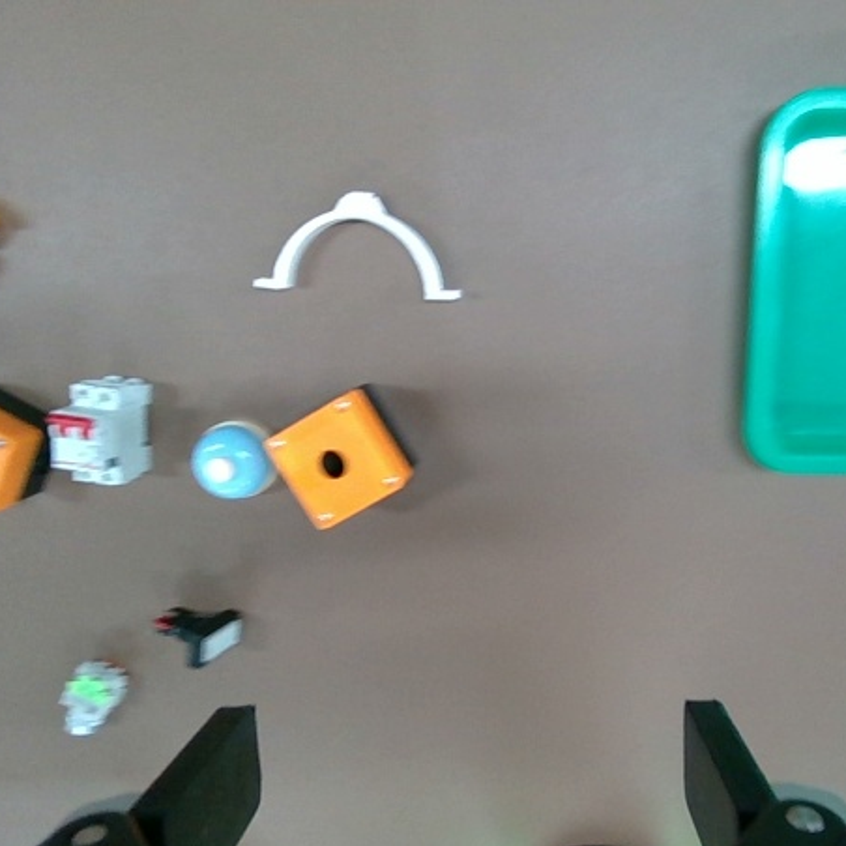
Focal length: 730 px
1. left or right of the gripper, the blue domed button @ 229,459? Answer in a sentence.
The lateral correction needed for the blue domed button @ 229,459 is to the left.
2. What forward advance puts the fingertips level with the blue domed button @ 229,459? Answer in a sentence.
The along-axis distance from the fingertips to the blue domed button @ 229,459 works out to 15.5 inches.
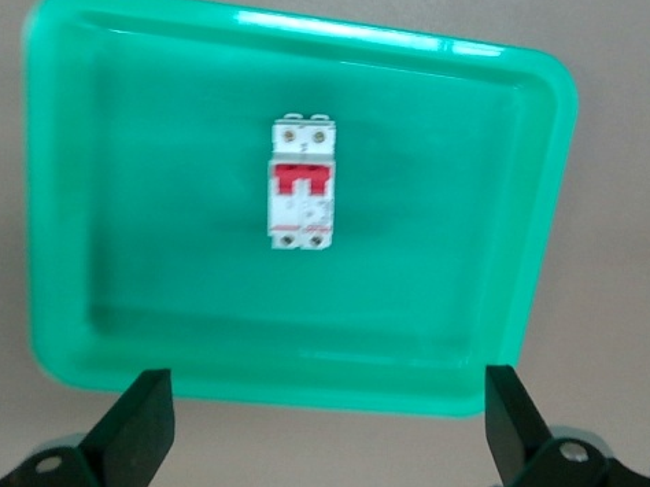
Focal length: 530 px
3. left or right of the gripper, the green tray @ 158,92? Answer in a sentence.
The lateral correction needed for the green tray @ 158,92 is to the left.
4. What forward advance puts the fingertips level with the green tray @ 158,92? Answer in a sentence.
The along-axis distance from the fingertips to the green tray @ 158,92 works out to 7.3 inches.
